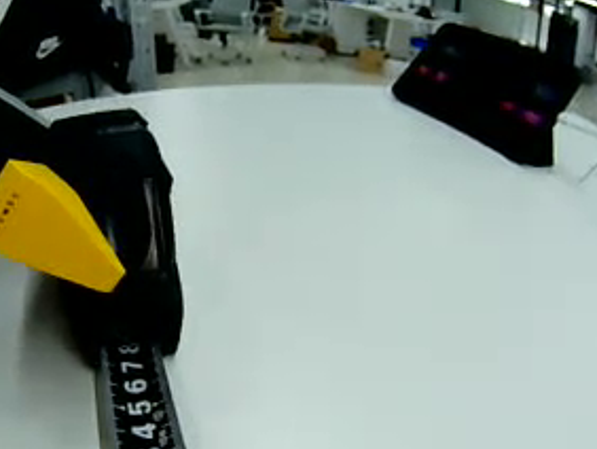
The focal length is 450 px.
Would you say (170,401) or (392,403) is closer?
(170,401)

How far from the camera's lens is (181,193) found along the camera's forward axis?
0.304m

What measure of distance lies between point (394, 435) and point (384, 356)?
0.041m

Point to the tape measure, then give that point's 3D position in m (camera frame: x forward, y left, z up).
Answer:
(136,214), at (0.160, 0.060, 0.004)

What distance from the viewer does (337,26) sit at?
180.79 inches

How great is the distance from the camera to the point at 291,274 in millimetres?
236

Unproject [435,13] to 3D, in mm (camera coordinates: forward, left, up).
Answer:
(4991, -1850, 2575)

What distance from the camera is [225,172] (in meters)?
0.336

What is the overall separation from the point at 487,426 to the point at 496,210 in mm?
211

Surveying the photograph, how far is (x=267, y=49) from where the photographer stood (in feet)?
15.181

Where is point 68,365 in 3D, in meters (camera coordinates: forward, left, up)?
(0.161, 0.094, -0.059)

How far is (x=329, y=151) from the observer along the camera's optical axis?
0.394 meters

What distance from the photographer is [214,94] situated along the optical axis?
54.3 cm

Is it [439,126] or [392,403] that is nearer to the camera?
[392,403]

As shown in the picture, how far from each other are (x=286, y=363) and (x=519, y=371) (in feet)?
0.378

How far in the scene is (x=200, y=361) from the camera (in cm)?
17.6

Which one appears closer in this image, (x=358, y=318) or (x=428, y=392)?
(x=428, y=392)

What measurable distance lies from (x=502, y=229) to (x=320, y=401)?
0.696ft
